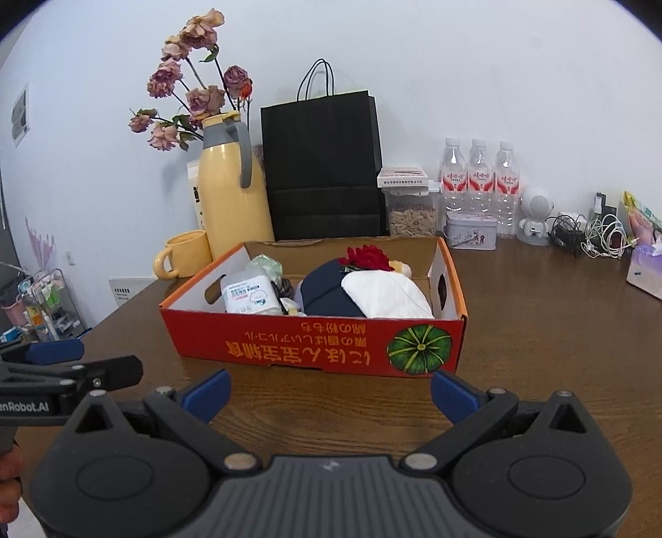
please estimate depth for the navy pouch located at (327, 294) 348 mm
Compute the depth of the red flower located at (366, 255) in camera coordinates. 332 mm
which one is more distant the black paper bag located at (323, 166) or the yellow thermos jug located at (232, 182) The black paper bag
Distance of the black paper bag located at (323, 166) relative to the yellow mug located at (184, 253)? 342 mm
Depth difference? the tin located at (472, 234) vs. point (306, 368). 248 mm
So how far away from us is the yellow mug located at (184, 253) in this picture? 579 mm
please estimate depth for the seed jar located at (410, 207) 588 mm
